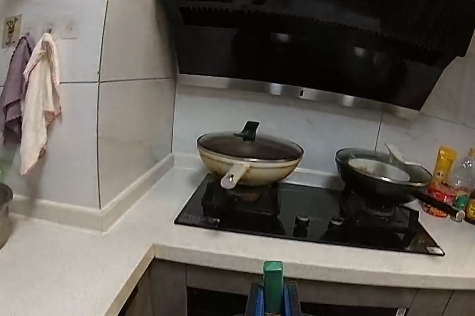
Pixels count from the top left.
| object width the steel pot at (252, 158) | 17.4 centimetres |
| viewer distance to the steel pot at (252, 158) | 86.6 centimetres |
